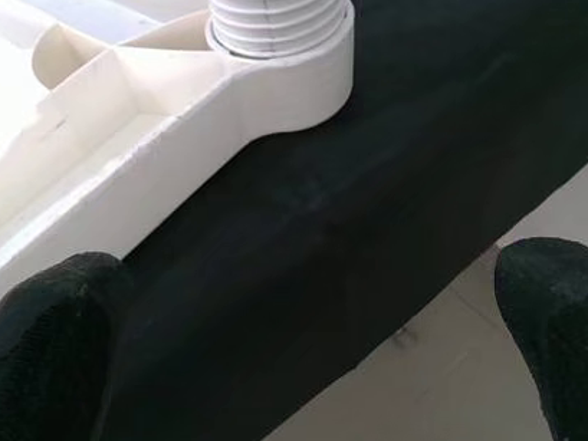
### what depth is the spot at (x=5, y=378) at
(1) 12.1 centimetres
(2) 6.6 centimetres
2

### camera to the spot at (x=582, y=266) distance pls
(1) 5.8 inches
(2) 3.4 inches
2

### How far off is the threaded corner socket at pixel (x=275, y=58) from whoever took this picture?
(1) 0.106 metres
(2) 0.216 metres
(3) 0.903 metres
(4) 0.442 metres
2

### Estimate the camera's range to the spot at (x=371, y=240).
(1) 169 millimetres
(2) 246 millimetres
2

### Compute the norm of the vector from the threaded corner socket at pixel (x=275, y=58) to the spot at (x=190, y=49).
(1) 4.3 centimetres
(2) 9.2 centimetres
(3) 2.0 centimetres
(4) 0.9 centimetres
1

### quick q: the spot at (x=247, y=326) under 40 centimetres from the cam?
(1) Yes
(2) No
1

